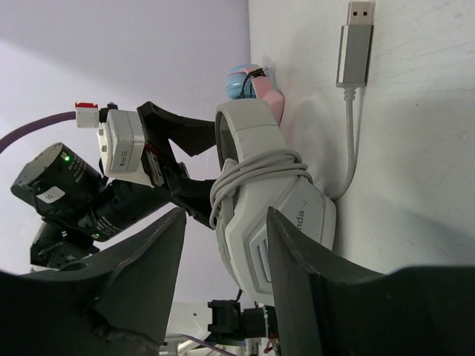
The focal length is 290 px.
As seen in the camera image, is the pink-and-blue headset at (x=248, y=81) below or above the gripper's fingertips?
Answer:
Above.
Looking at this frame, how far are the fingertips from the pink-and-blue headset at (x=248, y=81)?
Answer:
40.4 centimetres.
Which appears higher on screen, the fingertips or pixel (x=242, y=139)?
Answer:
Pixel (x=242, y=139).
